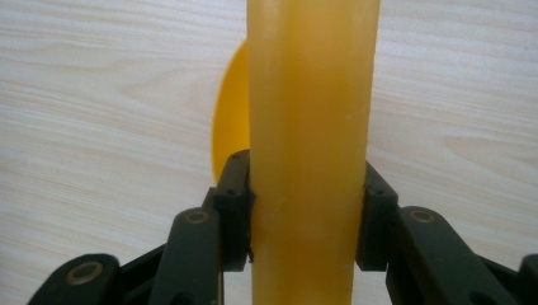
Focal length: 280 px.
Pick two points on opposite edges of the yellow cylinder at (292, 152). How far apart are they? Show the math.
Real size ≈ 3.1 cm
Opposite edges: (251, 152), (364, 152)
Size in the image = 364 - 251 = 113 px
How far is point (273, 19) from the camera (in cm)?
6.5
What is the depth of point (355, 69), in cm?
6.7
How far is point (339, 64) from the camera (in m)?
0.065
